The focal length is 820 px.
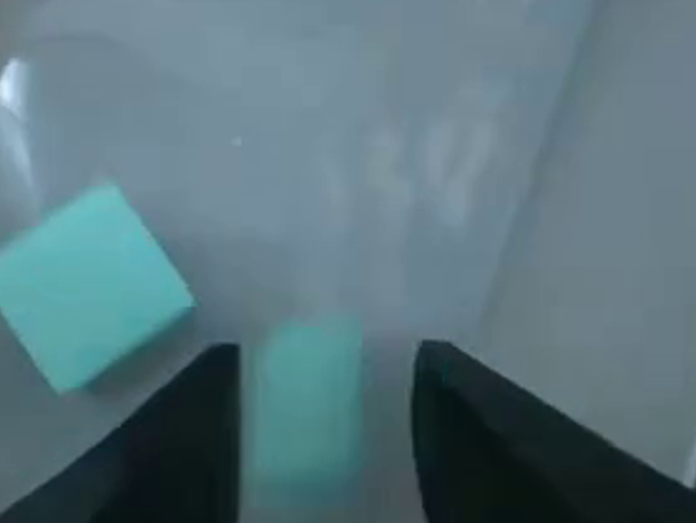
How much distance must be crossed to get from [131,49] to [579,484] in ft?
0.475

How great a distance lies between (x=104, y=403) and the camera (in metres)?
0.173

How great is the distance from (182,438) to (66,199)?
4.47 inches

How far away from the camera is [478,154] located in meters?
0.189

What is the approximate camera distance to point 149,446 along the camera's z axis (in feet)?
0.239

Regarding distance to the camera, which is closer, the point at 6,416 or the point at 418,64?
the point at 6,416

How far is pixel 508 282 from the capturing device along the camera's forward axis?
185 millimetres

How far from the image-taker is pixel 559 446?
78mm

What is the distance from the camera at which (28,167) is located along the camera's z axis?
0.567 feet

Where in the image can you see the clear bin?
(694, 162)

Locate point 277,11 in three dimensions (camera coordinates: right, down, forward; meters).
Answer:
(-0.017, -0.057, 0.185)

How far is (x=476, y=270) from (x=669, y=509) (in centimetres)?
12.1

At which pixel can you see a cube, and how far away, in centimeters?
(86, 287), 14.8 centimeters

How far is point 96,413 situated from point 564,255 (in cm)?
10.4

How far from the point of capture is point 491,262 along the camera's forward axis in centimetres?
18.6

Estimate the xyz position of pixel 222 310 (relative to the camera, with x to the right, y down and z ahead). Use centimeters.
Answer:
(-2.8, 1.1, 18.0)

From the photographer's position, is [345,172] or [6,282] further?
[345,172]

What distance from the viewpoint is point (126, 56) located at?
0.588ft

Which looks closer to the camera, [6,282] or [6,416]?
[6,282]
